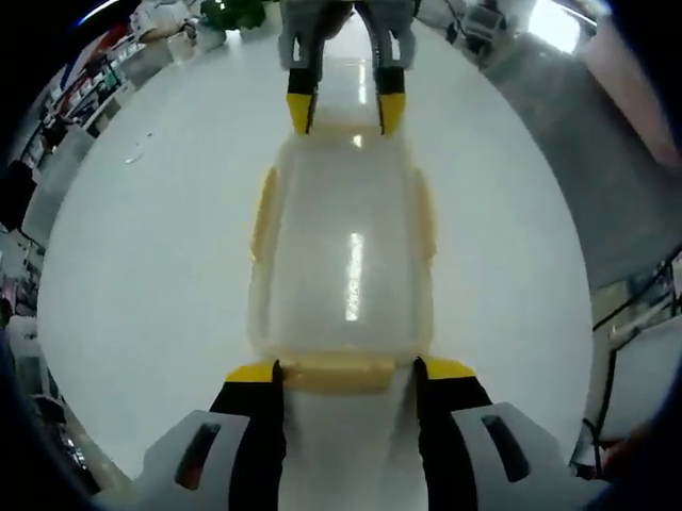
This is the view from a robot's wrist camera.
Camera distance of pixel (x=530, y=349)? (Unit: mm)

Roughly 118 millimetres.

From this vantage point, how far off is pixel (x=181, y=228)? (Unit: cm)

Roughly 15.6 centimetres.

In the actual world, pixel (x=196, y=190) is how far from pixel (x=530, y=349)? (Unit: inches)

Roughly 12.3 inches.

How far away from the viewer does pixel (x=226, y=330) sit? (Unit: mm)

Roughly 128 millimetres.

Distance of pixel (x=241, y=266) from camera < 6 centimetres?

No.

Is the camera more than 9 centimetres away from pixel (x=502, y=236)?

Yes.

